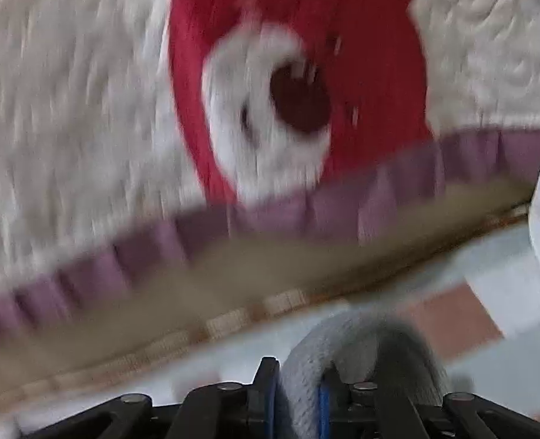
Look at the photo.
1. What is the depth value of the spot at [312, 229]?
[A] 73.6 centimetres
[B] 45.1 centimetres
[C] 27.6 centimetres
C
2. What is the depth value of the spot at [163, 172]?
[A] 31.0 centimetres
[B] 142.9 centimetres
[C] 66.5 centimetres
A
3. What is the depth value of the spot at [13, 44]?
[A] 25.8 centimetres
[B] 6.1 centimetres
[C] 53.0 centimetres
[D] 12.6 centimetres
A
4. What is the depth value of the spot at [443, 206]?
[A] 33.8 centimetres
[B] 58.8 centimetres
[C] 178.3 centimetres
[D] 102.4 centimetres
A
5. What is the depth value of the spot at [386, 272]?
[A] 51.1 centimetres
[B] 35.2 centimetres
B
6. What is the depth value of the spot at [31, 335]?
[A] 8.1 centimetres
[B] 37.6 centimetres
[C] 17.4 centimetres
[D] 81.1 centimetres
B
